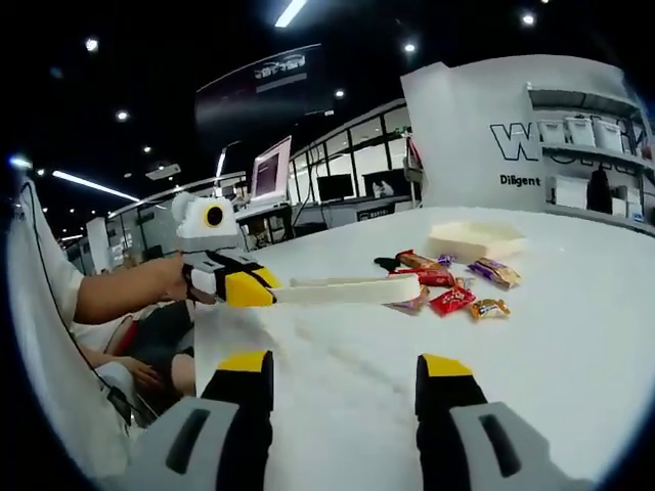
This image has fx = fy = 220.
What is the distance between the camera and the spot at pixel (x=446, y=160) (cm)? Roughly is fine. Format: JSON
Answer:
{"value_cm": 222}
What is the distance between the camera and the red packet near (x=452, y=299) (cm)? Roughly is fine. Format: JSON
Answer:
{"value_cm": 20}
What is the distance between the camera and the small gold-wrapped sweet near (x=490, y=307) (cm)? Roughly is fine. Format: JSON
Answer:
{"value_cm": 17}
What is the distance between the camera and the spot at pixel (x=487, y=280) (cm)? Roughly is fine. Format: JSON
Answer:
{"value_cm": 24}
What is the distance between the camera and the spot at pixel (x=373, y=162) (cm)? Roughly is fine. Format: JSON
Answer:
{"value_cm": 387}
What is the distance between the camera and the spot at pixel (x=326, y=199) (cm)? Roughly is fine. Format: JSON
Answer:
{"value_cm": 289}
